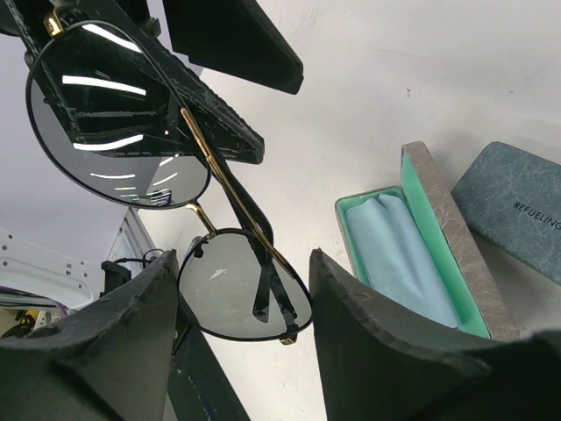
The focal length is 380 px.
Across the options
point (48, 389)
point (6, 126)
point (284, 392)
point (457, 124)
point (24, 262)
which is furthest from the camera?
point (6, 126)

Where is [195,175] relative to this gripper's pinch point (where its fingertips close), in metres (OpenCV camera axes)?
(-0.018, -0.030, -0.008)

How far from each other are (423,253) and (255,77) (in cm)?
22.1

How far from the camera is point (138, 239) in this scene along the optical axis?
2.583 feet

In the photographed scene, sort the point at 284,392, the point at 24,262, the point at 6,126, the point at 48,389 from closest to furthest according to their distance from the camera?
1. the point at 48,389
2. the point at 284,392
3. the point at 24,262
4. the point at 6,126

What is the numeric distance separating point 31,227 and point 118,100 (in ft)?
2.731

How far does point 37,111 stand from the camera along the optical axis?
0.122 meters

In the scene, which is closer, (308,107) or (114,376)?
(114,376)

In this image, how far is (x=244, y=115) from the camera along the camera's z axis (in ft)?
1.929

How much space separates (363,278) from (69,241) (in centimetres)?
77.2

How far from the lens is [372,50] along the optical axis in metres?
0.443

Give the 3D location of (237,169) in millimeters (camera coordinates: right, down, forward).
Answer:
(-68, -63, 575)

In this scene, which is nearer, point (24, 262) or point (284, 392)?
point (284, 392)

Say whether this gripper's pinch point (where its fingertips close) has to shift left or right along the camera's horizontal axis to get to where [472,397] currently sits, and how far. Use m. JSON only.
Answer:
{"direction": "right", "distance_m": 0.039}

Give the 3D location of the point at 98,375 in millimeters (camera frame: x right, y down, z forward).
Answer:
(-32, 29, 63)

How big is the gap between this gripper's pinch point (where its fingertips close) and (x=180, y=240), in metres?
0.538

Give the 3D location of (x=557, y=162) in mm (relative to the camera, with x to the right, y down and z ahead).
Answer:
(203, -35, 296)

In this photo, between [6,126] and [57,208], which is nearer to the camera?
[6,126]

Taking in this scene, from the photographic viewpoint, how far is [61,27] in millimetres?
112

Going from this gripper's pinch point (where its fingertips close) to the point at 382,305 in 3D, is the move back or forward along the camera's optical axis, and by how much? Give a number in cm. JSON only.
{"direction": "back", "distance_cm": 5.7}

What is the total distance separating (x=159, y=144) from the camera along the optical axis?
0.446 ft

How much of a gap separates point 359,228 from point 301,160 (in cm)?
15.3

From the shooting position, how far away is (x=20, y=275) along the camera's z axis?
1.467ft

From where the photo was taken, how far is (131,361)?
3.17 inches

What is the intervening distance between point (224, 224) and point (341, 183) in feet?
0.697

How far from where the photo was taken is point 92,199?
847 millimetres

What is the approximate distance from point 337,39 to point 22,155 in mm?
645
